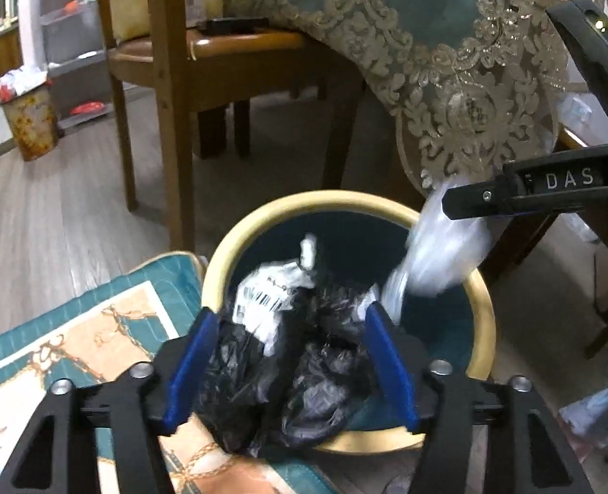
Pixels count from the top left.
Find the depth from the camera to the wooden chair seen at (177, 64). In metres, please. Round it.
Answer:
0.25 metres
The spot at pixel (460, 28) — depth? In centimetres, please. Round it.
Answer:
19 centimetres
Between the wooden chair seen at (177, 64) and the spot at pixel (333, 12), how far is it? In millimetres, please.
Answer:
185 millimetres
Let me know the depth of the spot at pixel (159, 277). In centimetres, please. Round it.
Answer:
25 centimetres
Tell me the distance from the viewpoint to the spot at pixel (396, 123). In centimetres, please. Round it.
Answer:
32 centimetres
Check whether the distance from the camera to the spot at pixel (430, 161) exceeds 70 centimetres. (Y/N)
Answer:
N
